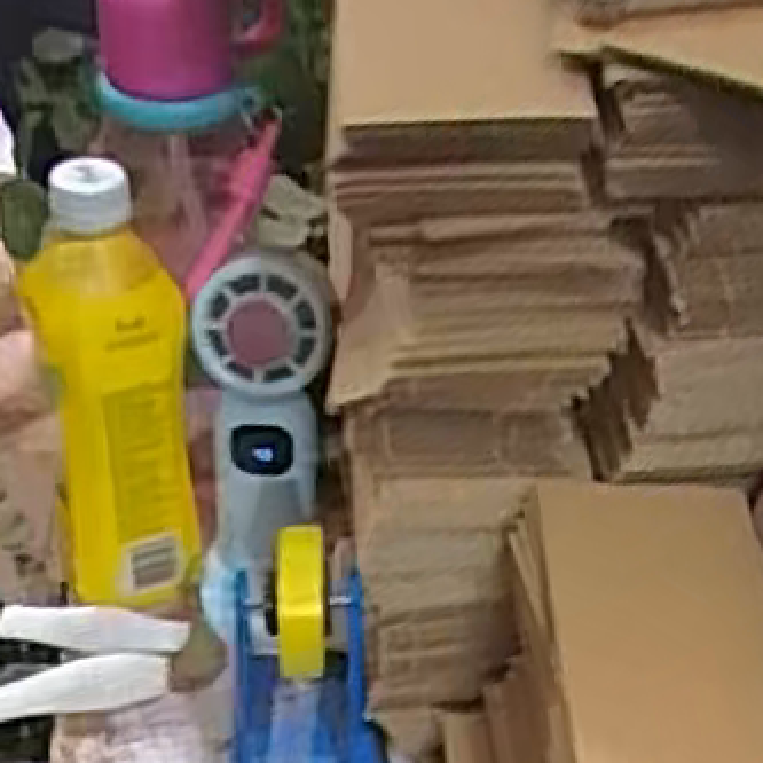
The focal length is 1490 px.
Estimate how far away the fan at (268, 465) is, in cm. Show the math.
Endpoints: (231, 258), (231, 637)
Actual size ~ 17.5 cm
Apparent size = 637 - 258 = 379 px
Depth = focal length * actual size / apparent size = 1490 * 17.5 / 379 = 68.8 cm
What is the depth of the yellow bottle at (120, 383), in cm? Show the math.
Endpoints: (78, 157), (156, 607)
Actual size ~ 20.7 cm
Apparent size = sqrt((156 - 78)**2 + (607 - 157)**2) = 457 px
Depth = focal length * actual size / apparent size = 1490 * 20.7 / 457 = 67.5 cm
